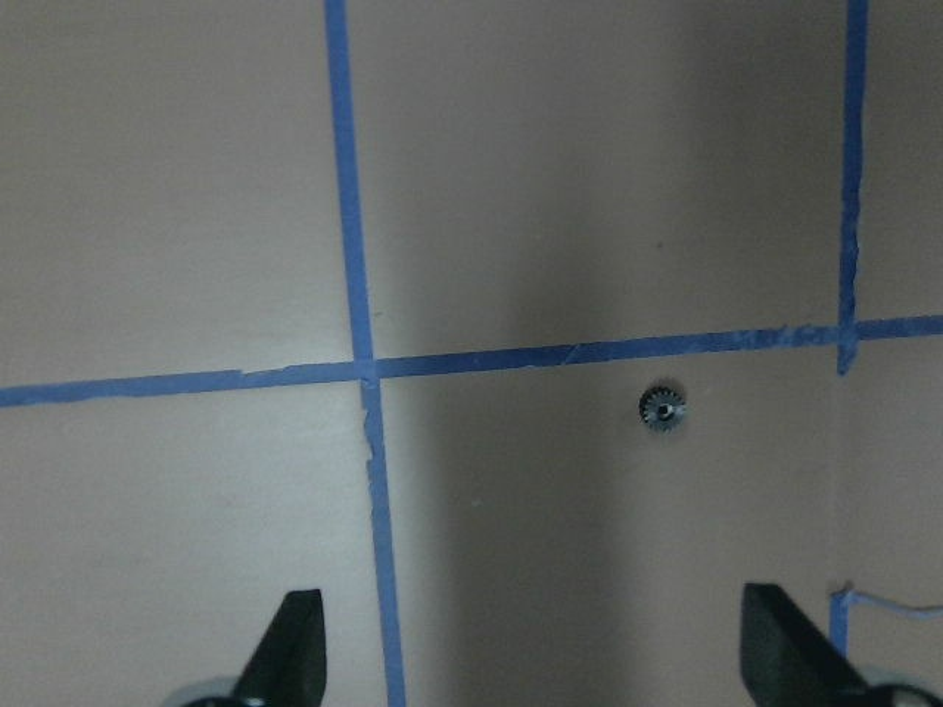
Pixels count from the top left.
- the small black toothed bearing gear forward distance from tips along the approach axis: 0.19 meters
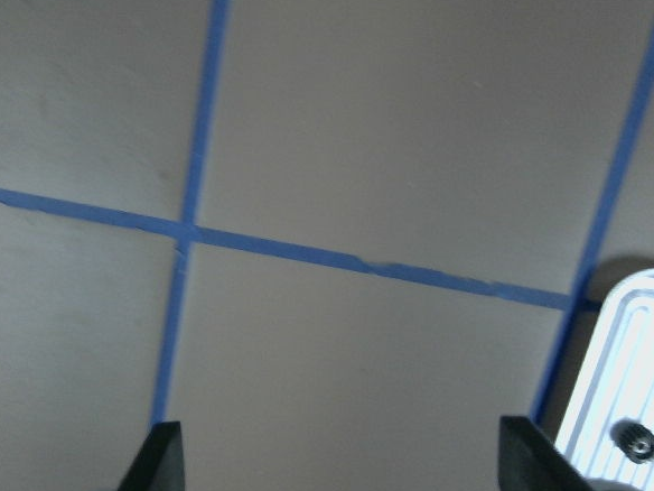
- the small black toothed bearing gear forward distance from tips along the approach axis: 0.16 meters
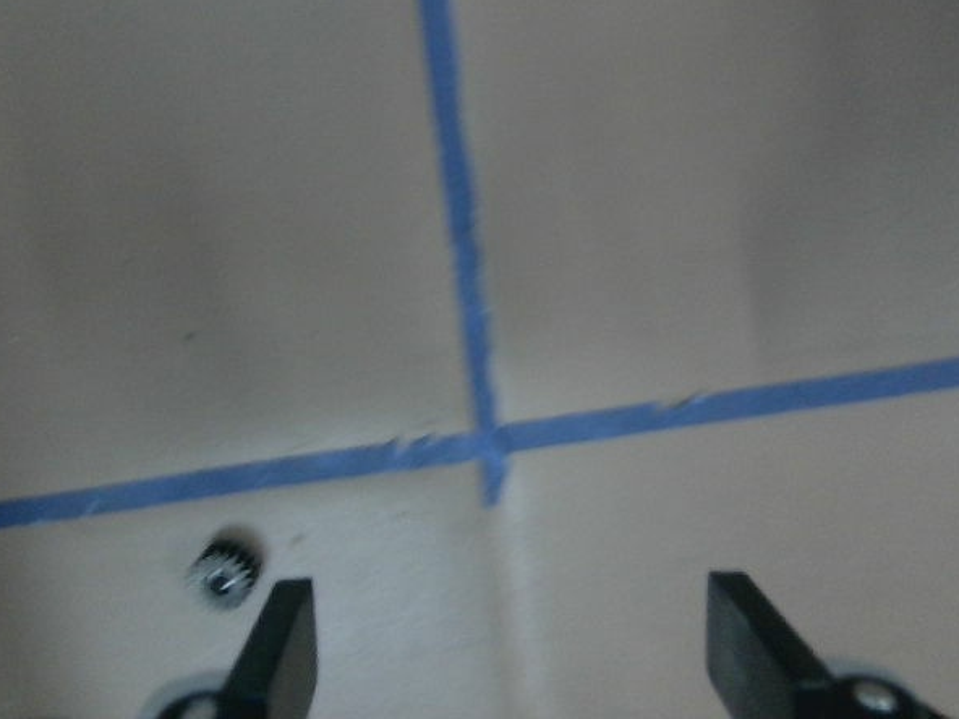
- the small black toothed bearing gear forward distance from tips along the approach axis: 0.10 meters
